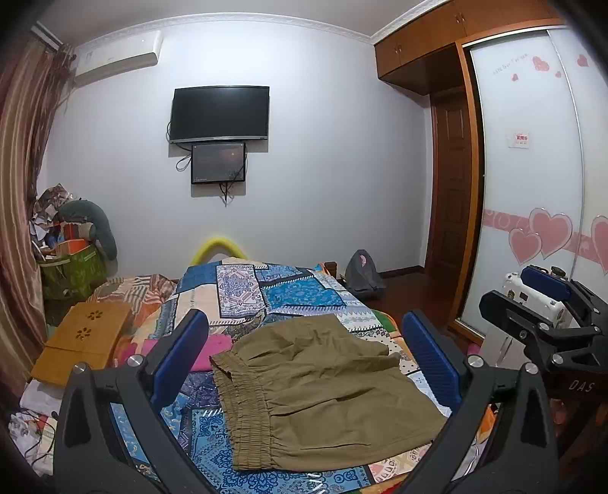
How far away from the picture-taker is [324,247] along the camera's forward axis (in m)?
2.050

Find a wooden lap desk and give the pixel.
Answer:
(84,334)

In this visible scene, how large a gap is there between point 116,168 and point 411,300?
107.13 inches

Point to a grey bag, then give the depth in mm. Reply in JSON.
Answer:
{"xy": [363, 274], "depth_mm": 1913}

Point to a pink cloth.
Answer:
(213, 350)

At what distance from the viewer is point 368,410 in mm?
299

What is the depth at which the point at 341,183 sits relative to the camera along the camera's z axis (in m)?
1.955

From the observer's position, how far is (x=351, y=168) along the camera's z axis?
1945 millimetres

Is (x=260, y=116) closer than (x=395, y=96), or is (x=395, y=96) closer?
(x=260, y=116)

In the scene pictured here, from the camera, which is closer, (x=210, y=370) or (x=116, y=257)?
(x=210, y=370)

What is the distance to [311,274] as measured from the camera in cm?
98.3

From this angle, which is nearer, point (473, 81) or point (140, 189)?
point (473, 81)

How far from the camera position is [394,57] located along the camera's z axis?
4.877ft

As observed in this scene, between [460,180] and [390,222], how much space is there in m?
0.862

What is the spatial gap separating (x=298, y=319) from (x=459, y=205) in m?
2.067

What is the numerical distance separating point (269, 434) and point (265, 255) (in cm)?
166.8

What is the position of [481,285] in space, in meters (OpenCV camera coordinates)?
(1.134, 0.260, 1.169)

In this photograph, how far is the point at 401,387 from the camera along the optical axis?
15.28 inches

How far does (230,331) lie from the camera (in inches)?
27.26

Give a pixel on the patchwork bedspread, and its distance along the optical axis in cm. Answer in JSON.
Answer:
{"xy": [281, 293], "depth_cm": 85.2}

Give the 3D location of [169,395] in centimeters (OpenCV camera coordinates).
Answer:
(-5.4, 6.0, 6.7)
